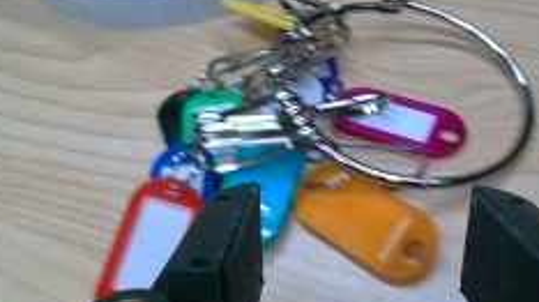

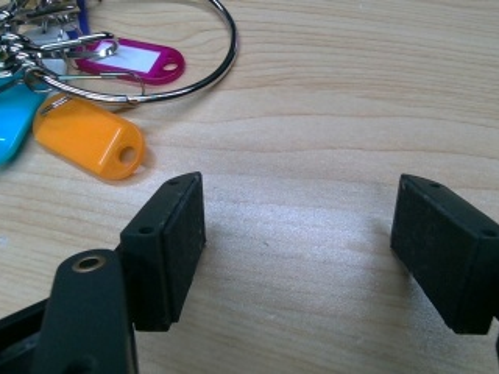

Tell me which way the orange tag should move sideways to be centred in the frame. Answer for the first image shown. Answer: left
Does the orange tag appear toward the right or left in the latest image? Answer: left
